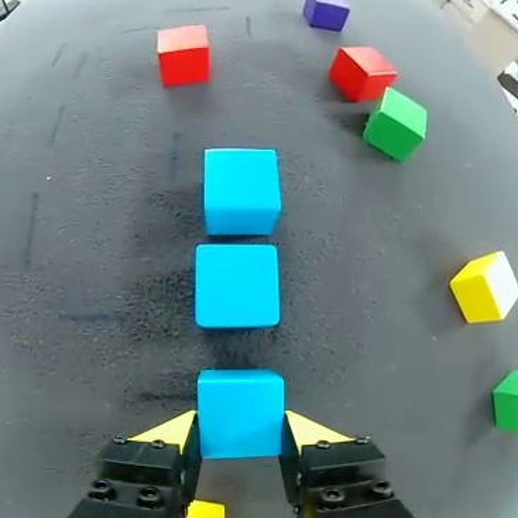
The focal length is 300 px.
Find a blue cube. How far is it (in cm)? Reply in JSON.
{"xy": [243, 198], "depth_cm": 11.1}
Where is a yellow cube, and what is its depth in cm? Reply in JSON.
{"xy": [484, 285], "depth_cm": 11.9}
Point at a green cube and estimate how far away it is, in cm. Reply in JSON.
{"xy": [397, 123], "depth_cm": 12.6}
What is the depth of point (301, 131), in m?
0.150
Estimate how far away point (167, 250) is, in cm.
13.7
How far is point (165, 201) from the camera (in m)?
0.140
